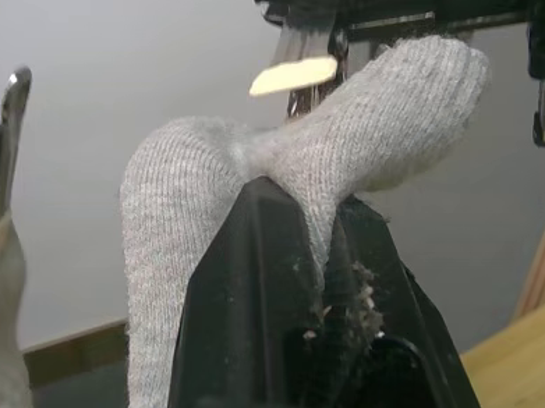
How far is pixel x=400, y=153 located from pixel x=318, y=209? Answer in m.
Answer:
approximately 0.017 m
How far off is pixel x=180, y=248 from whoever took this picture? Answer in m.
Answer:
approximately 0.091 m
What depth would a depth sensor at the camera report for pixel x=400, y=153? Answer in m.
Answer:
approximately 0.089 m
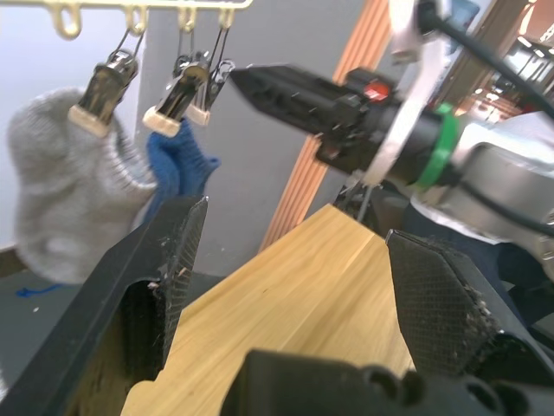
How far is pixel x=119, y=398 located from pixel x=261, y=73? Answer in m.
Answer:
approximately 0.167 m
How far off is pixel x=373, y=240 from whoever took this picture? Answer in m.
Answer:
approximately 0.535 m
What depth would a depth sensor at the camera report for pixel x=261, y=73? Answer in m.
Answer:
approximately 0.186 m
